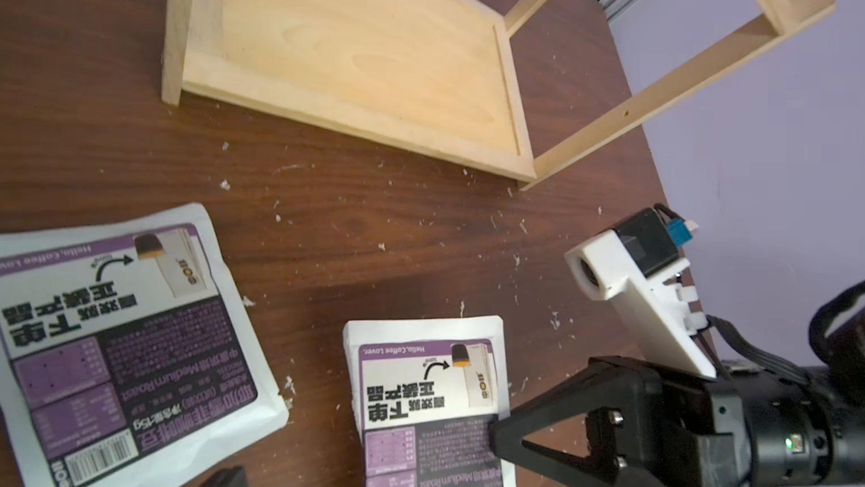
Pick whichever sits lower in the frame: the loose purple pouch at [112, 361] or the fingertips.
In the frame, the fingertips appear lower than the loose purple pouch at [112, 361].
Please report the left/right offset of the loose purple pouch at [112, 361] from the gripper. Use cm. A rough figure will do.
Lining my fingers up with the loose purple pouch at [112, 361] takes a sideways move of 14 cm to the left.
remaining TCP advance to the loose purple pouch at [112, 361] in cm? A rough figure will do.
Along where the gripper points, the separation between its tips and the loose purple pouch at [112, 361] is 7 cm.
